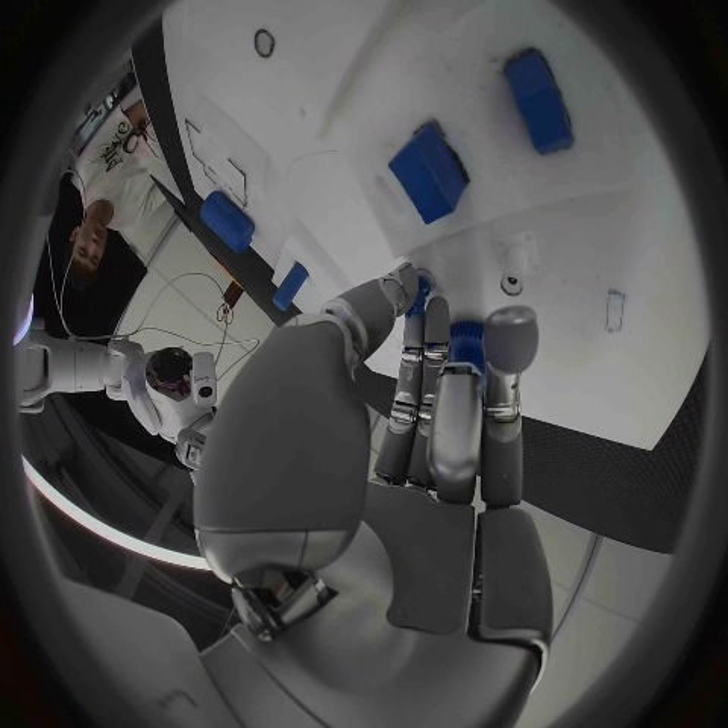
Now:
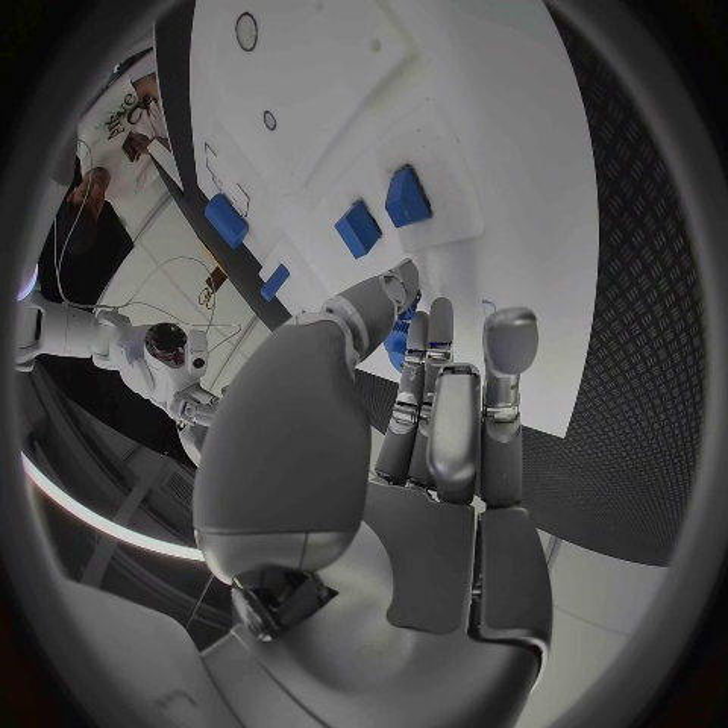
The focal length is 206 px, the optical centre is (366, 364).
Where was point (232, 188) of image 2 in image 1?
[226, 172]
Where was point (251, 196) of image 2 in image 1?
[247, 173]
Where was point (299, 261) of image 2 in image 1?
[319, 255]
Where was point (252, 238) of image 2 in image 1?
[260, 238]
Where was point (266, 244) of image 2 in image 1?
[276, 241]
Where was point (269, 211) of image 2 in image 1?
[275, 194]
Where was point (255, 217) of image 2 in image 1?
[259, 207]
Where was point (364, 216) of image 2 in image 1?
[437, 150]
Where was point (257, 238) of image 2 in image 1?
[265, 237]
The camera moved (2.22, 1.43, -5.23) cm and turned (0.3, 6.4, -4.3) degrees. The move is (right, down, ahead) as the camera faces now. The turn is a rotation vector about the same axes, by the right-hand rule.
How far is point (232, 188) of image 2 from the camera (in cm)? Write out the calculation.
Same point in image 1: (226, 172)
Lens distortion: too large to triangulate
Depth ≈ 14.7 cm
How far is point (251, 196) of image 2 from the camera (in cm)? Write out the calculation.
Same point in image 1: (247, 173)
Lens distortion: too large to triangulate
Depth ≈ 14.1 cm
